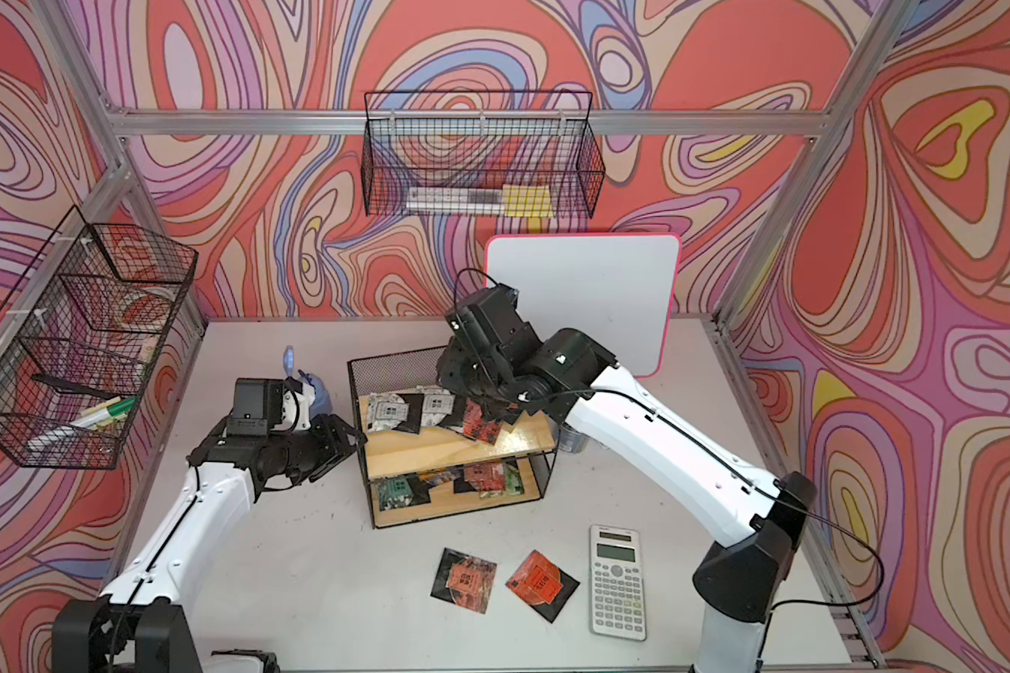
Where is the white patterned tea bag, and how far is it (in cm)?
(386, 410), 86.1 cm
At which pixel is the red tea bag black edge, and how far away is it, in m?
(463, 580), 0.859 m
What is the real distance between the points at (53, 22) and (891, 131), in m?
1.217
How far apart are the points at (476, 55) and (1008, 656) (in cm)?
105.0
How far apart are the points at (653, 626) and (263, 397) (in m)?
0.657
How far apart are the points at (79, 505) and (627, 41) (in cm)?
111.3
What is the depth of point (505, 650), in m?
0.810
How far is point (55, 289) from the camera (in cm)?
75.6
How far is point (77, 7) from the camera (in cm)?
78.9
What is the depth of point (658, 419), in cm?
49.1
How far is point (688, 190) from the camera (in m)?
1.030
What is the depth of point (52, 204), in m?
0.801
